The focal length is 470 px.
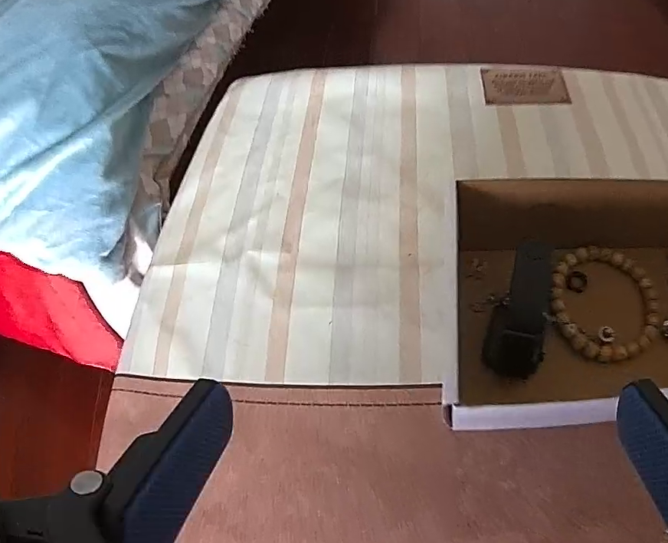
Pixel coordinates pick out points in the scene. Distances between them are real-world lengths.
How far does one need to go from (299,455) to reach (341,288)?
10.9cm

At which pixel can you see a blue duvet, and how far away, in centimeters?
(36,93), 31.1 centimeters

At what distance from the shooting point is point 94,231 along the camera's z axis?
0.363m

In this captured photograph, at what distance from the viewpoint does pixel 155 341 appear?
0.316 meters

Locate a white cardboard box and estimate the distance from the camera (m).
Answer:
(572,412), 0.188 m

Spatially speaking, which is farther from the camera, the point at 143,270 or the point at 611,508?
the point at 143,270

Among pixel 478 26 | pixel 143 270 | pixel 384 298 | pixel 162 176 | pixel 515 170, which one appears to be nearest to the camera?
pixel 384 298

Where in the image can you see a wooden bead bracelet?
(649,297)

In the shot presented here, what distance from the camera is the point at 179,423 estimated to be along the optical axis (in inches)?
3.63

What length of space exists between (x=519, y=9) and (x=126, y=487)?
1.457 meters

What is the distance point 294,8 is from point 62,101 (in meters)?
1.265

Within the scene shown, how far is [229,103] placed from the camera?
428mm

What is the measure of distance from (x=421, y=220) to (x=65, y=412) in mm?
857

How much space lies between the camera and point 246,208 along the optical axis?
14.02 inches

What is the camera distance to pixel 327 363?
0.282 metres

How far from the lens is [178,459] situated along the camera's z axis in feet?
0.283

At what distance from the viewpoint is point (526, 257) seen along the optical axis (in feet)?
0.737

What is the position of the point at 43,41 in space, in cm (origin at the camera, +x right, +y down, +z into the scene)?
(-26.9, -19.2, 32.2)

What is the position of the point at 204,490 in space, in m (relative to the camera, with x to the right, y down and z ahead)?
(-0.084, 0.132, 0.258)

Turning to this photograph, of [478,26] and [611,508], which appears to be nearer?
[611,508]

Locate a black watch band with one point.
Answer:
(519, 316)
